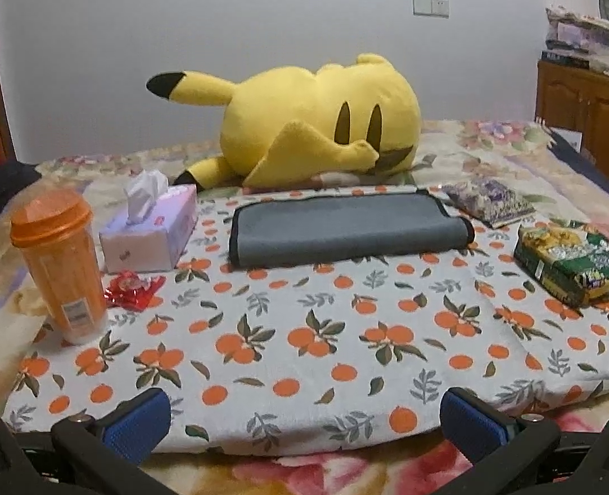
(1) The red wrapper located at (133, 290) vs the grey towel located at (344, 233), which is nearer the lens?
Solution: The red wrapper.
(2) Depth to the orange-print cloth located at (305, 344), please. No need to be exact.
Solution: 36 cm.
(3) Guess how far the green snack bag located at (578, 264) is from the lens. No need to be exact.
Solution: 39 cm.
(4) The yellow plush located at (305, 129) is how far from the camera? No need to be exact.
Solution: 65 cm.
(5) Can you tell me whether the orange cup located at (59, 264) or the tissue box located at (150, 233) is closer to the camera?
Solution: The orange cup.
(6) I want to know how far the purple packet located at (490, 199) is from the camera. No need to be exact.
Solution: 58 cm.
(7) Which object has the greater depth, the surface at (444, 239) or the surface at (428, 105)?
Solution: The surface at (428, 105).
